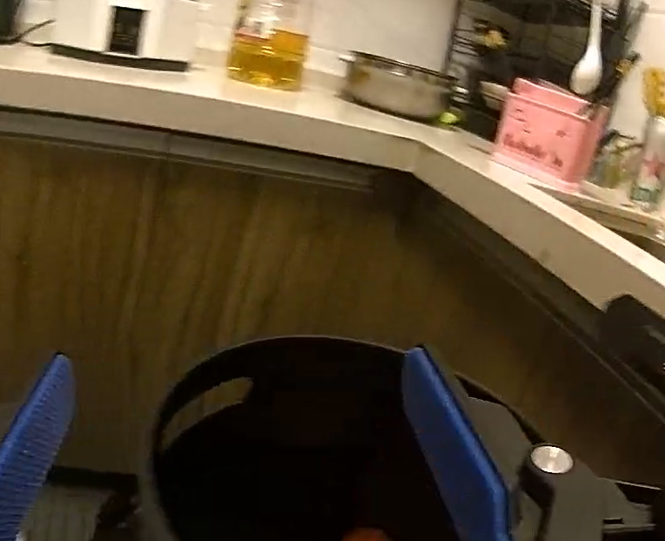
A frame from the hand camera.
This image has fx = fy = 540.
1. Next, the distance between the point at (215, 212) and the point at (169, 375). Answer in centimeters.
28.9 cm
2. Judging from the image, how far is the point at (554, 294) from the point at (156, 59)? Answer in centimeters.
My estimate is 73.2 cm.
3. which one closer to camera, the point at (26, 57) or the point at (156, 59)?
That would be the point at (26, 57).
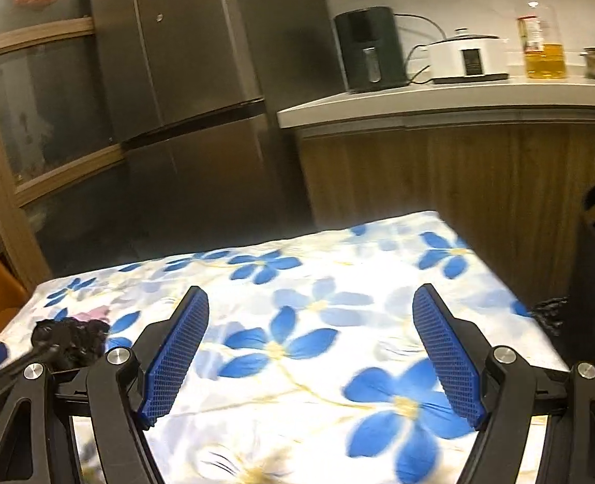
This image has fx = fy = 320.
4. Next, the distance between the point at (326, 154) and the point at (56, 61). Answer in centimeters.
117.9 cm
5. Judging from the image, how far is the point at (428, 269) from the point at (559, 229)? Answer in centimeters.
My estimate is 61.6 cm.
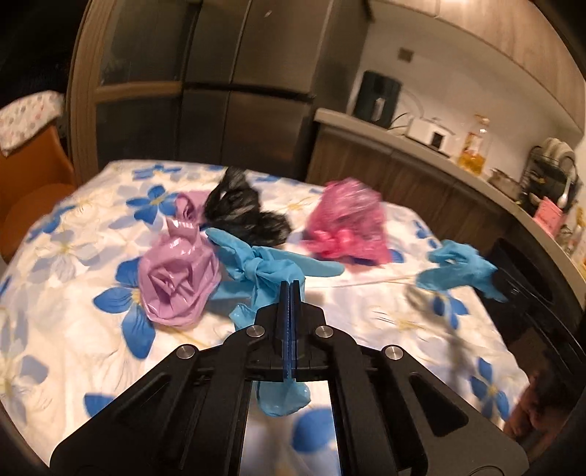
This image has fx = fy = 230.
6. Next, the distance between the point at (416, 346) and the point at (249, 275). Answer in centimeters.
18.5 cm
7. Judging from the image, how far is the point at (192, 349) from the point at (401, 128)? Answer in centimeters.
My estimate is 138.8 cm.
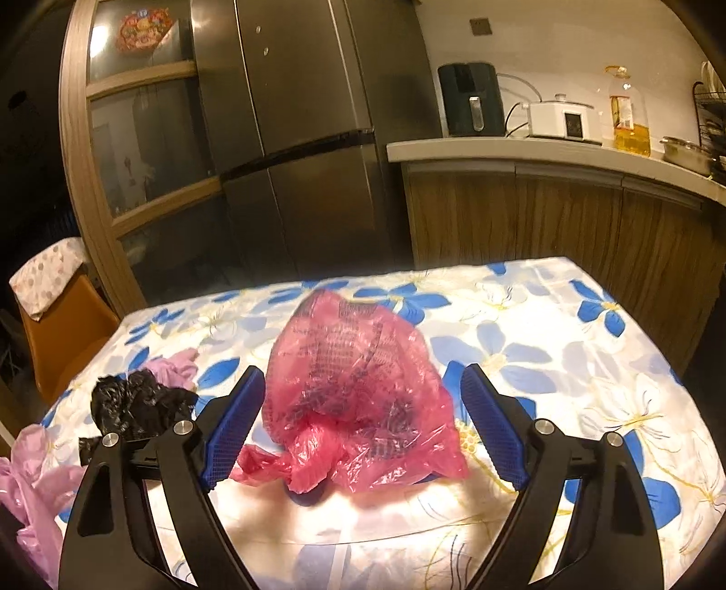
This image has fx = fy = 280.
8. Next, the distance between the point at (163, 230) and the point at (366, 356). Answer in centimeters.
114.9 cm
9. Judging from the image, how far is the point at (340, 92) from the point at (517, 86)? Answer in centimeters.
My estimate is 79.7 cm.
